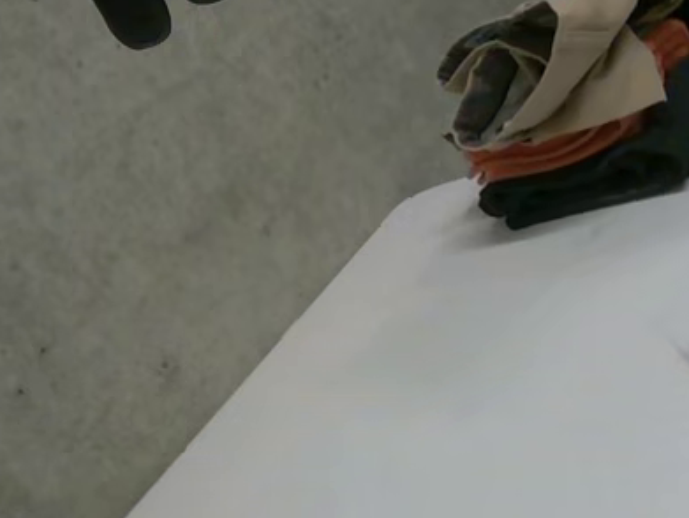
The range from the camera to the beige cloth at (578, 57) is 52.7 centimeters.
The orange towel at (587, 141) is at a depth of 59.5 centimeters.
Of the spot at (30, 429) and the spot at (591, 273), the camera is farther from the spot at (30, 429).
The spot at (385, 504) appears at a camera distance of 46.0 centimeters.
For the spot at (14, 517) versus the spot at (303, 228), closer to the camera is the spot at (14, 517).
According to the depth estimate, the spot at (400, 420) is 53.0 centimeters from the camera.
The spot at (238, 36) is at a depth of 86.1 centimeters.
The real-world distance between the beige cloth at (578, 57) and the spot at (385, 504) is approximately 36.3 centimeters.
